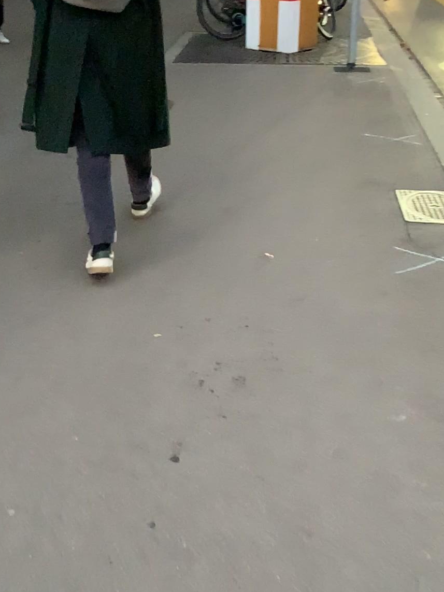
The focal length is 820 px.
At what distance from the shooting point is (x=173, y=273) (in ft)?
11.5

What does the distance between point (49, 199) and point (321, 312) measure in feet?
6.22

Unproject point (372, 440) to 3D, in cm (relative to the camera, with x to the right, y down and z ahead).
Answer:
(44, 42, 238)

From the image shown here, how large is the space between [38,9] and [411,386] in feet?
6.61

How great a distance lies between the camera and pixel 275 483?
2182 mm

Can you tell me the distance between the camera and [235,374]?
272 centimetres

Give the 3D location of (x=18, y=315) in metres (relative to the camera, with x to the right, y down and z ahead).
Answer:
(-0.77, 0.08, 3.13)

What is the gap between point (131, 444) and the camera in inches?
92.4

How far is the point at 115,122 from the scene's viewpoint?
3.38 metres

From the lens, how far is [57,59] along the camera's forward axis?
10.7ft

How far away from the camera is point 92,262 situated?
11.0ft

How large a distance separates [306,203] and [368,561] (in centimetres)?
274

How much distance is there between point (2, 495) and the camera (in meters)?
2.12

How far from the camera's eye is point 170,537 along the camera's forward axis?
1978mm

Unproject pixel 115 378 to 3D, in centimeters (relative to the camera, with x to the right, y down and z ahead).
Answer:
(-35, 27, 270)
